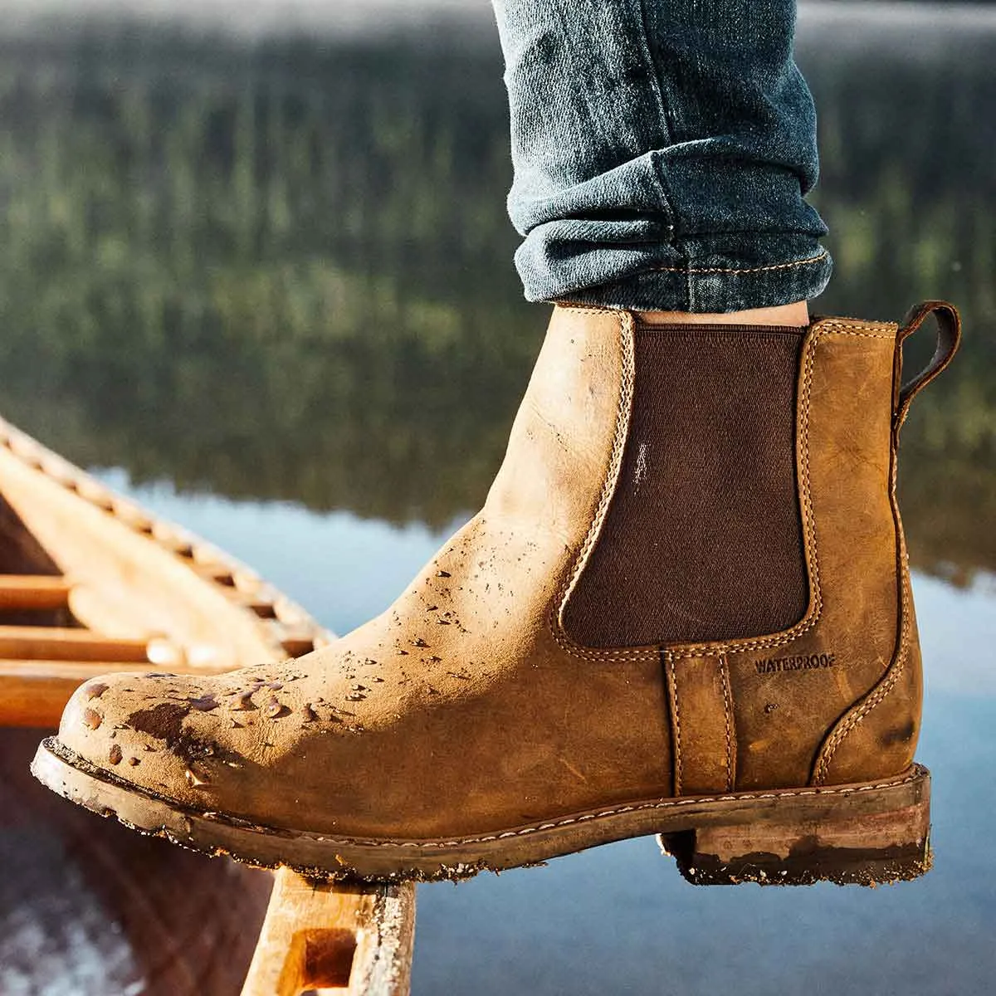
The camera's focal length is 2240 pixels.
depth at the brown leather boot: 714 mm
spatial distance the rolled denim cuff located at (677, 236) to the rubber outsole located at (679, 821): 188 mm
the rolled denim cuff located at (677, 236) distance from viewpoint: 680 mm
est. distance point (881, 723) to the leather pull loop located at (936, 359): 120 mm
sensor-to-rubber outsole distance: 721 mm
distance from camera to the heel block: 725 mm
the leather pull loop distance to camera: 731 mm
